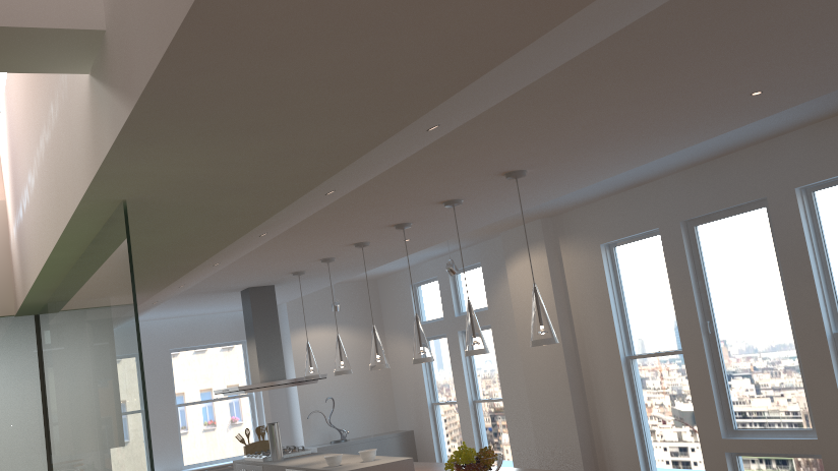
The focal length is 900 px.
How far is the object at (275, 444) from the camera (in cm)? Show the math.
Endpoints: (272, 422), (277, 461)
Actual size ~ 37.4 cm
Apparent size = sqrt((277 - 272)**2 + (461 - 422)**2) = 39 px
Distance from the camera = focal length * actual size / apparent size = 900 * 37.4 / 39 = 863.1 cm
